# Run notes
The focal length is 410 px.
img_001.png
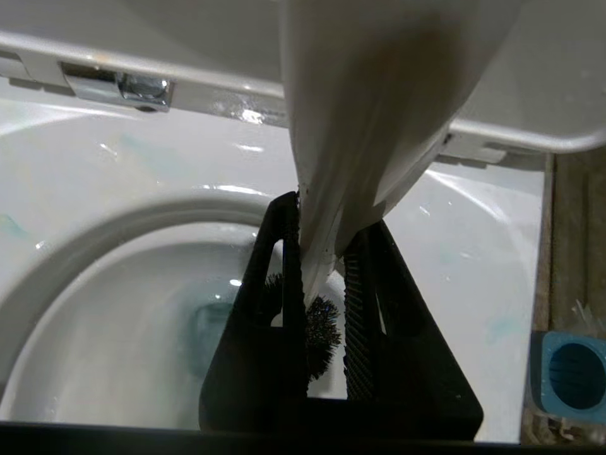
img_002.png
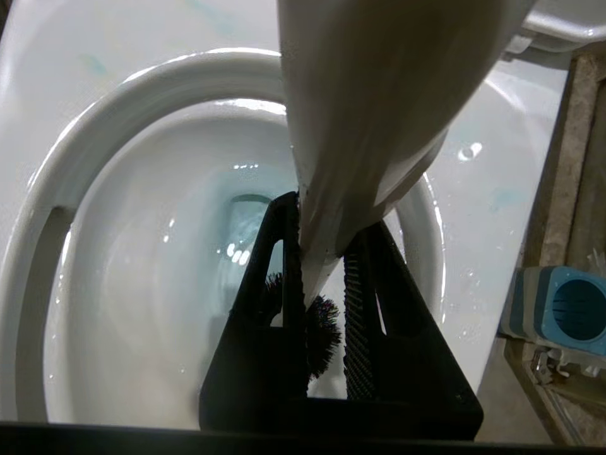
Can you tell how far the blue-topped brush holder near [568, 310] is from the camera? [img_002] I'd say 555mm.
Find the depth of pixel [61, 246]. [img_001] About 230mm.
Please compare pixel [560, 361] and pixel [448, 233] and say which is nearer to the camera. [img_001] Pixel [448, 233], it seems.
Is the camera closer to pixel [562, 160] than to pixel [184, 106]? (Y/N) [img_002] N
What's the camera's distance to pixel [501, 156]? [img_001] Somewhere near 262mm.
